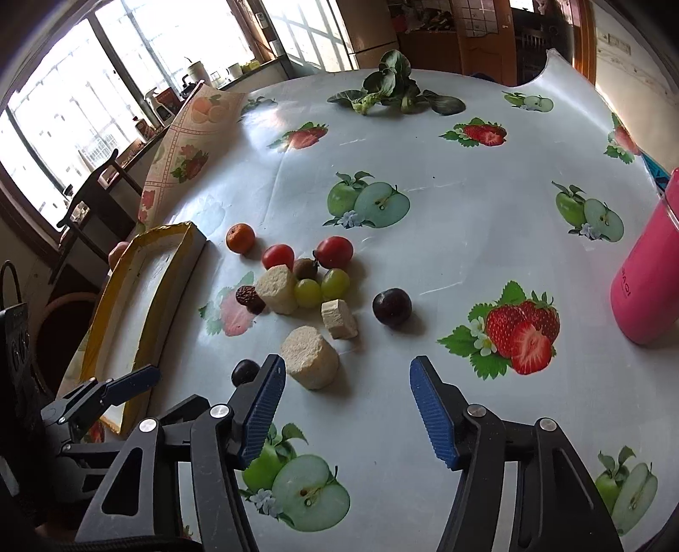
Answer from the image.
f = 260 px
[INFO] the point at (x=321, y=69) compared to the point at (x=423, y=444), nearer: The point at (x=423, y=444).
[INFO] measured distance the point at (x=512, y=190) to the point at (x=367, y=412): 24.9 cm.
[INFO] depth separation the point at (x=367, y=412) to the point at (x=393, y=233): 7.5 cm.
